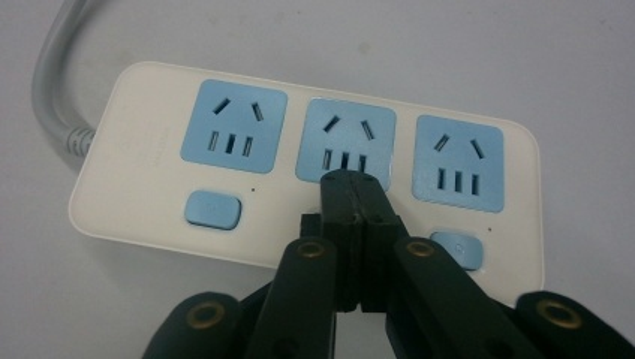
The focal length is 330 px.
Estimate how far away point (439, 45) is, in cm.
17.3
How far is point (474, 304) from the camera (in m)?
0.056
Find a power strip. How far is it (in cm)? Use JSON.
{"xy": [219, 144], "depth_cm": 11.9}
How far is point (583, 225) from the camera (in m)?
0.147
